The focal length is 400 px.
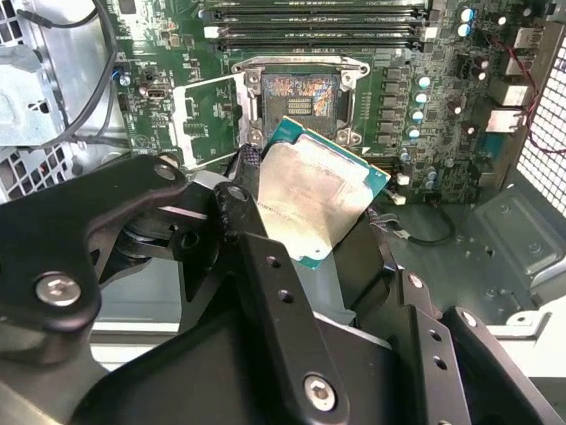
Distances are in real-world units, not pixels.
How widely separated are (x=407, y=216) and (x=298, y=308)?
295 mm

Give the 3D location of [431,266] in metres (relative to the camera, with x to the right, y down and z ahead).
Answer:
(0.112, 0.041, 0.298)

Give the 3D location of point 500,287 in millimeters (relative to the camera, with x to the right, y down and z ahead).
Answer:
(145, 50, 263)

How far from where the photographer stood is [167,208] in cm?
10.1

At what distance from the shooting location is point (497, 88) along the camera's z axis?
0.29 metres

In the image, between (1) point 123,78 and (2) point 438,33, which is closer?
(2) point 438,33

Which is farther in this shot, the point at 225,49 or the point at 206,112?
the point at 206,112

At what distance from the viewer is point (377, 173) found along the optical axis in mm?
141

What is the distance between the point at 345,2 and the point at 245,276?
0.822 feet

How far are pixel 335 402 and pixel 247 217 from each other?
5.3 centimetres

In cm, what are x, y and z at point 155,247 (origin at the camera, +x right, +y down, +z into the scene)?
(-3.3, 0.9, 10.2)

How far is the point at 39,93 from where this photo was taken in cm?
22.9

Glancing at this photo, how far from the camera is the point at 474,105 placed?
1.017 ft

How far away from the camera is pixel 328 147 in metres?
0.14

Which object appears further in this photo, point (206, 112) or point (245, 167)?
point (206, 112)

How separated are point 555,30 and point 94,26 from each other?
31.8 centimetres

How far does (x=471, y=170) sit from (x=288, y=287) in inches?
12.00

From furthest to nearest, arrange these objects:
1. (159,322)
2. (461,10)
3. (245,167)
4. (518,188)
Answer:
(518,188) → (461,10) → (159,322) → (245,167)

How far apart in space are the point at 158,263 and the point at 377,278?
0.696ft

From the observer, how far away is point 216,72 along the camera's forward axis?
0.984 ft

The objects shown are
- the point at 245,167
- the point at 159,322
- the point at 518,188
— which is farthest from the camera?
the point at 518,188

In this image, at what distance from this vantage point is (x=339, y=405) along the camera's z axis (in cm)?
6.1

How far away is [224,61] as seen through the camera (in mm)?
296
